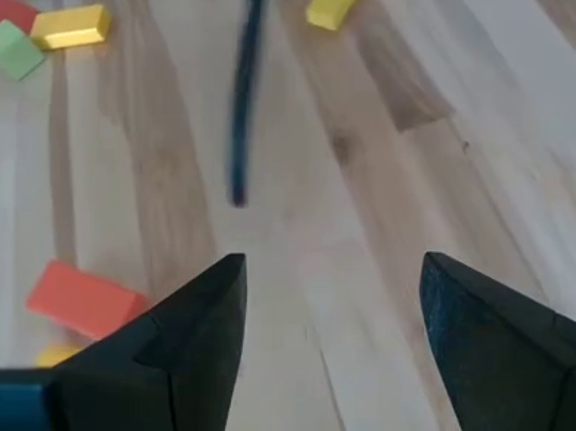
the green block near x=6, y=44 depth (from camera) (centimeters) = 37.0
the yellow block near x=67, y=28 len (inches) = 2.6
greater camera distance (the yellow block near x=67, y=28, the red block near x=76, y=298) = yellow block
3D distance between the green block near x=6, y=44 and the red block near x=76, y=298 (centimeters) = 23.4
